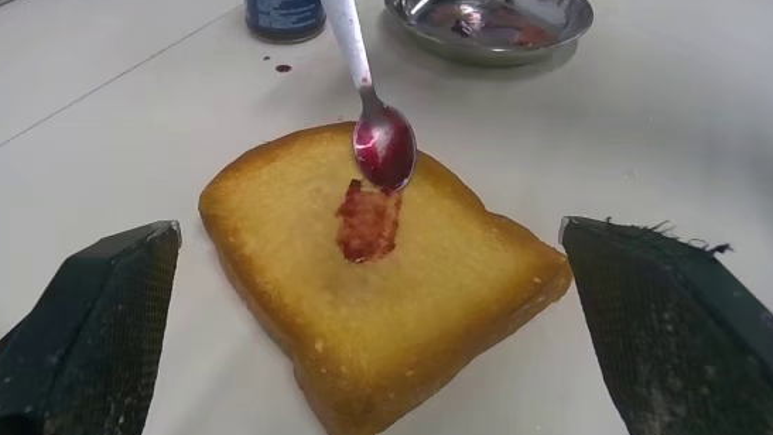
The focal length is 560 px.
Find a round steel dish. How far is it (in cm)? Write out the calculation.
Position in the image: (516, 30)
Endpoints: (386, 5), (582, 34)
Span in pixels = sqrt((582 - 386)^2 + (34 - 5)^2) = 198 px
Physical span: about 13.0 cm
Depth = focal length * physical span / span in pixels = 560 * 13.0 / 198 = 36.8 cm
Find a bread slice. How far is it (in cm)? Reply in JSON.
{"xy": [444, 277], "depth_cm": 21.3}
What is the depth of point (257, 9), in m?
0.373
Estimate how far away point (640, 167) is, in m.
0.293
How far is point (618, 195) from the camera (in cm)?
27.6
